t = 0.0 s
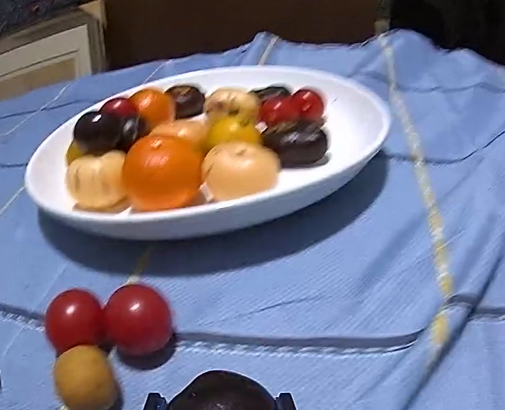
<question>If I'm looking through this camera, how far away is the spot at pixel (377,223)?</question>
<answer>22.9 centimeters.</answer>
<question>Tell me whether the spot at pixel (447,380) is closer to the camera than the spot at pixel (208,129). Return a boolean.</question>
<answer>True</answer>
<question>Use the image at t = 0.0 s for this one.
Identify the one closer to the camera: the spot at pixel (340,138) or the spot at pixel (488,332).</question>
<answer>The spot at pixel (488,332).</answer>
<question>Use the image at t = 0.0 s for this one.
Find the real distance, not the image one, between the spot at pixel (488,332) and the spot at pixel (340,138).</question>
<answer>17.9 centimeters.</answer>
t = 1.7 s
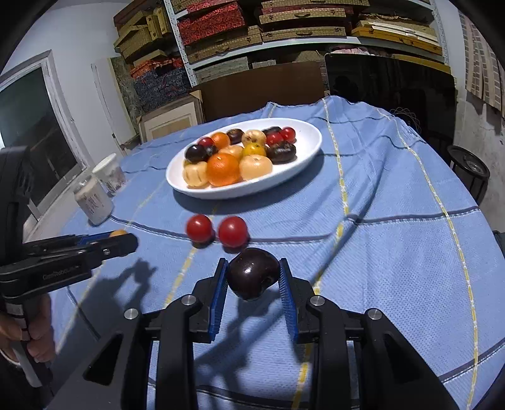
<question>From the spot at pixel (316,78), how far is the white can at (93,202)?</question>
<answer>126.3 centimeters.</answer>
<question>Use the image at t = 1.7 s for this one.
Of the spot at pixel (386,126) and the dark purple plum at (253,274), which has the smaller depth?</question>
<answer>The dark purple plum at (253,274).</answer>
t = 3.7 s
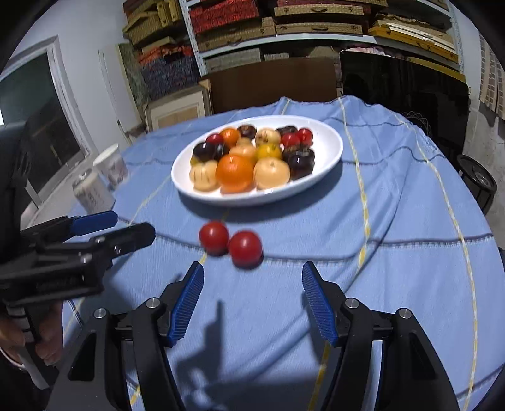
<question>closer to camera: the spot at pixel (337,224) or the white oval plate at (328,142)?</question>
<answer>The spot at pixel (337,224).</answer>
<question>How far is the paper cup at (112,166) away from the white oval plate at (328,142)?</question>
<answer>42.2 centimeters.</answer>
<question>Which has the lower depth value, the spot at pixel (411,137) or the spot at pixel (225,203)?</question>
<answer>The spot at pixel (225,203).</answer>
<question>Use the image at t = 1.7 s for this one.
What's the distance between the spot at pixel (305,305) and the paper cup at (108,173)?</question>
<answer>46.1 centimeters.</answer>
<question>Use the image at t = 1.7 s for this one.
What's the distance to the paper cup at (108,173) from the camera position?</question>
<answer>34.4 centimeters.</answer>
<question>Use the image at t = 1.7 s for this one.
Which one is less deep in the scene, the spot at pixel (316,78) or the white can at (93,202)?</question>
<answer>The white can at (93,202).</answer>
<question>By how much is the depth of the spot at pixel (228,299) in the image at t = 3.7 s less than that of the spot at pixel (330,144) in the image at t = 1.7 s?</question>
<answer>15.1 centimeters.</answer>
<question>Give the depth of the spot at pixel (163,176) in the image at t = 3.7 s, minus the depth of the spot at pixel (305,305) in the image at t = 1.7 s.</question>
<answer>26.4 centimeters.</answer>
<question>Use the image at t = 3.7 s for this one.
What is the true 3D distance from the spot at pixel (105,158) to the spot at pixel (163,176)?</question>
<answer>14.7 centimeters.</answer>
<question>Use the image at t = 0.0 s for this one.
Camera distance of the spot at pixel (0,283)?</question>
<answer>22.1 centimeters.</answer>
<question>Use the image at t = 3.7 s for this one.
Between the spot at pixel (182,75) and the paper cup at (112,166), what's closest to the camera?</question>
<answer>The paper cup at (112,166).</answer>
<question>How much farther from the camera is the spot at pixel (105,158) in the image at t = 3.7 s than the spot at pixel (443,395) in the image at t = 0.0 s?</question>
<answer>16.8 centimeters.</answer>
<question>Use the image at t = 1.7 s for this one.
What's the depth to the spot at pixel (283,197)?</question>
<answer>23.2 centimeters.</answer>
